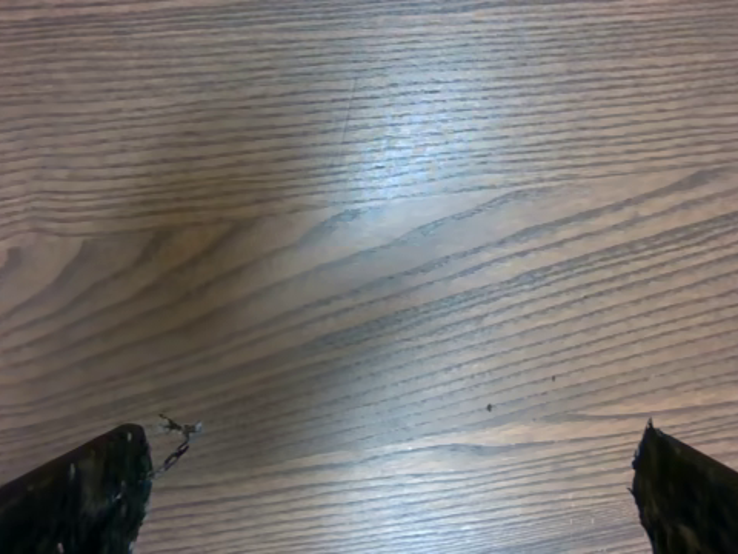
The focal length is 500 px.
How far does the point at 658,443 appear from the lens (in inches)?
3.36

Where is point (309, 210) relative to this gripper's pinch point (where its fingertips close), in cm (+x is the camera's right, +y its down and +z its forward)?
(-3.2, -6.4, 13.6)

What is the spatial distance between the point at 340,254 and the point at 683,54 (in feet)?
0.631

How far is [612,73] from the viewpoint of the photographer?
231 millimetres

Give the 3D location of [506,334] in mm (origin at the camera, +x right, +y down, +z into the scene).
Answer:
(70, 29, 248)

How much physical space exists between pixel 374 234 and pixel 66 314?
0.142 meters

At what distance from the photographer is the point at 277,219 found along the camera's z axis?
231 mm

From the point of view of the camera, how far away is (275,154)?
0.226m

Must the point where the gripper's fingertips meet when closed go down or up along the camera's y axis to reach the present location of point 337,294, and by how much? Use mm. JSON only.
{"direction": "up", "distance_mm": 26}

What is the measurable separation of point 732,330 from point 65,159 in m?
0.339

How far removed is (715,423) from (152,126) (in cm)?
32.7

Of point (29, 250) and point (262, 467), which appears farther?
point (262, 467)

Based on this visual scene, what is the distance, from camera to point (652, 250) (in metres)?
0.247

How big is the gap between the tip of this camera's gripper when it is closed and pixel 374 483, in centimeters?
17.7

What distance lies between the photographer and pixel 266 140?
22.5cm

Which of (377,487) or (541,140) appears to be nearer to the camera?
(541,140)

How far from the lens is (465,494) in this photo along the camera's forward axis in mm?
261

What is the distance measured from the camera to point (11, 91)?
214 mm

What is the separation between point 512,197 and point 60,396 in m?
0.230

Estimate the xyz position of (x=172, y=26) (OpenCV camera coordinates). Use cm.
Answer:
(-8.2, -10.5, 21.5)

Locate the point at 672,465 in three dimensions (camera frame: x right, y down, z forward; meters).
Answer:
(0.051, 0.032, 0.081)

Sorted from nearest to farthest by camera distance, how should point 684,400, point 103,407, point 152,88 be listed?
point 152,88, point 103,407, point 684,400

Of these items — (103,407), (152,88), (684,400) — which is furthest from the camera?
(684,400)

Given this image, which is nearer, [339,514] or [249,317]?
[249,317]

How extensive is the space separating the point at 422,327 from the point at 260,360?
0.079 metres

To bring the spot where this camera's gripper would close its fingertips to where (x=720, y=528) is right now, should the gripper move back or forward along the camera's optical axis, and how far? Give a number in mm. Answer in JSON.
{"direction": "back", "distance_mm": 26}

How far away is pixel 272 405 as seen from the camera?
24.5cm
